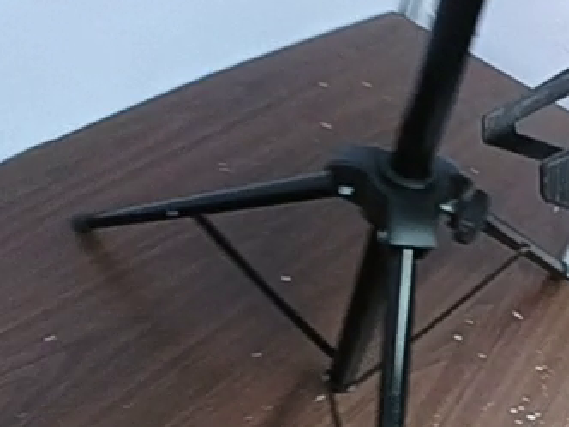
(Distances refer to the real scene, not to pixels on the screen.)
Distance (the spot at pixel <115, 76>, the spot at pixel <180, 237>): 21.9 cm.
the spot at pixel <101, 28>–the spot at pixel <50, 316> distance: 29.7 cm.
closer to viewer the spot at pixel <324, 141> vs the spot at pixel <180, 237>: The spot at pixel <180, 237>.
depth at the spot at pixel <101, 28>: 55.7 cm.
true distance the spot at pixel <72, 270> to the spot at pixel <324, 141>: 30.1 cm.
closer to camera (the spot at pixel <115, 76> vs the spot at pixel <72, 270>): The spot at pixel <72, 270>.
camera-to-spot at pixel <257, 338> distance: 43.9 cm.
